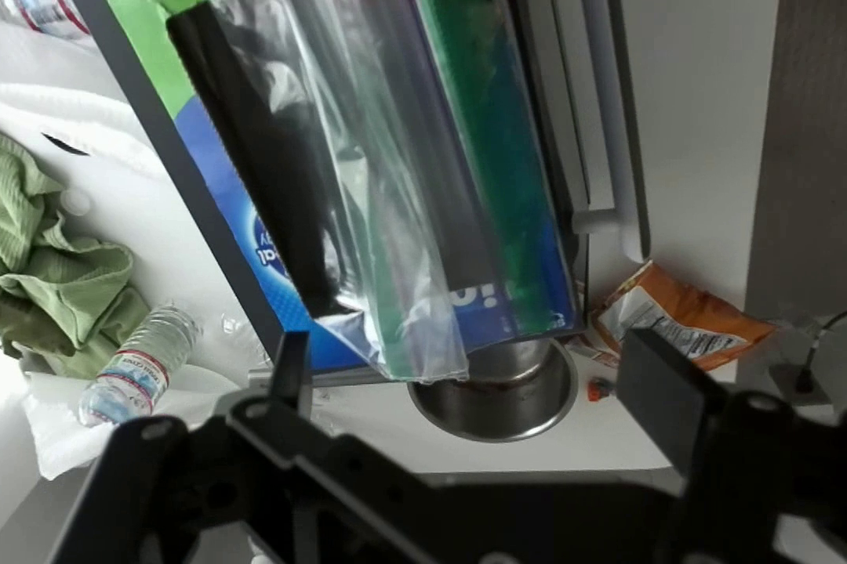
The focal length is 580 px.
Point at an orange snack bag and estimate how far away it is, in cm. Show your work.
Location: (691, 318)
Opposite edges: (605, 301), (726, 366)
Span in the image = sqrt((726 - 605)^2 + (366 - 301)^2) = 137 px
Actual span: about 11.7 cm
Distance from the camera = focal length * actual span / span in the image = 580 * 11.7 / 137 = 49.5 cm
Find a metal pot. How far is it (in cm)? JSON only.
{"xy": [503, 400], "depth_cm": 57.1}
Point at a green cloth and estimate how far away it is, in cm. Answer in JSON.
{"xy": [16, 212], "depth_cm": 56.0}
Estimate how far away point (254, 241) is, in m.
0.240
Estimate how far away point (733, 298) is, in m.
0.513
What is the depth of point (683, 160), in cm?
45.7
